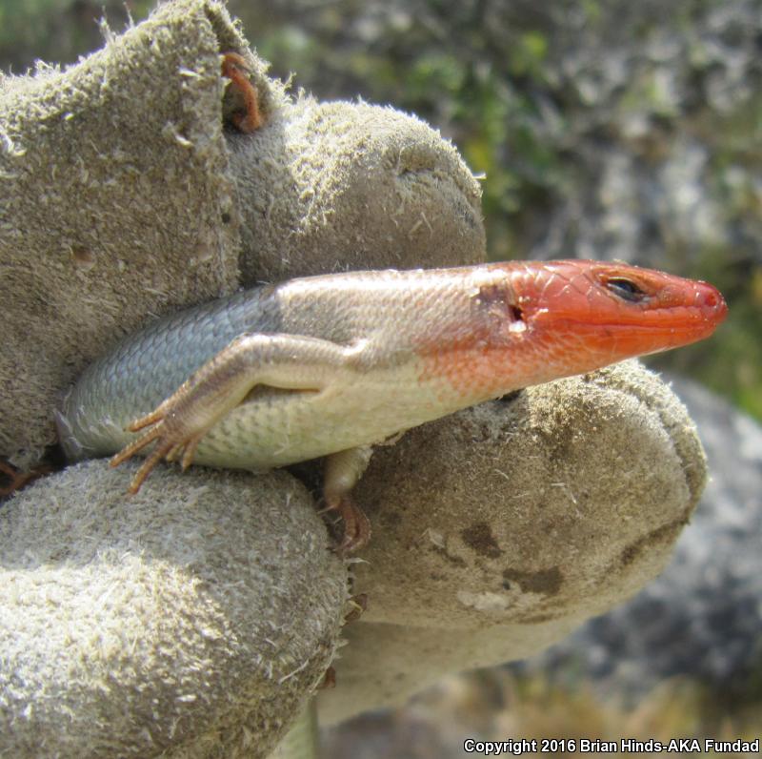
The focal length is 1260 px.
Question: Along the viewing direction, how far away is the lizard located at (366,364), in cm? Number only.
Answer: 11.6

